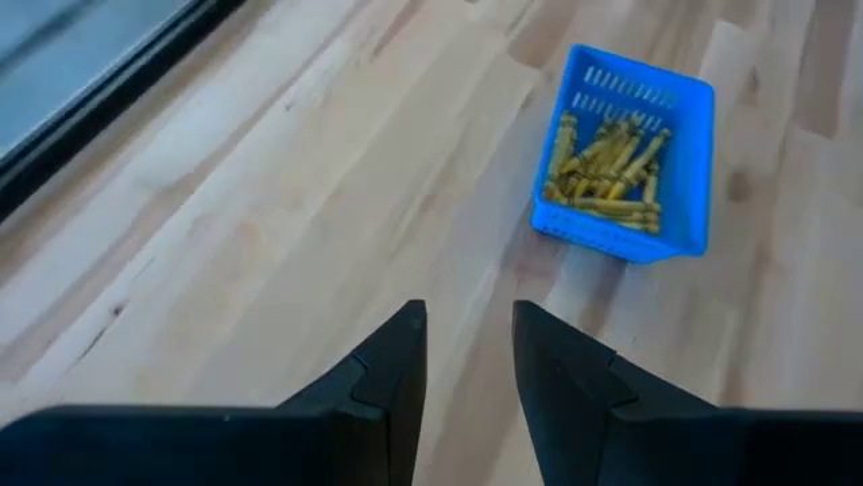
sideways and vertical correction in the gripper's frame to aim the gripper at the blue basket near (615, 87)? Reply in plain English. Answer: Aligning the claw with the blue basket near (615, 87) in the gripper's frame takes 0.136 meters right and 0.057 meters up.
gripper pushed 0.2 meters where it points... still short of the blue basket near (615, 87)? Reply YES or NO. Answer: YES.
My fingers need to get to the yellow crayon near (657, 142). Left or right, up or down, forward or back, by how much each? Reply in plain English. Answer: In the end effector's own frame, reaching the yellow crayon near (657, 142) takes a move of 0.173 meters right, 0.014 meters up and 0.270 meters forward.
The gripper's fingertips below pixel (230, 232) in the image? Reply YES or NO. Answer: YES.
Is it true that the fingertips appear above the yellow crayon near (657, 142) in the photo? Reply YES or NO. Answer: NO.
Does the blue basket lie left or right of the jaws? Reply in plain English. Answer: Relative to my fingers, the blue basket is on my right.
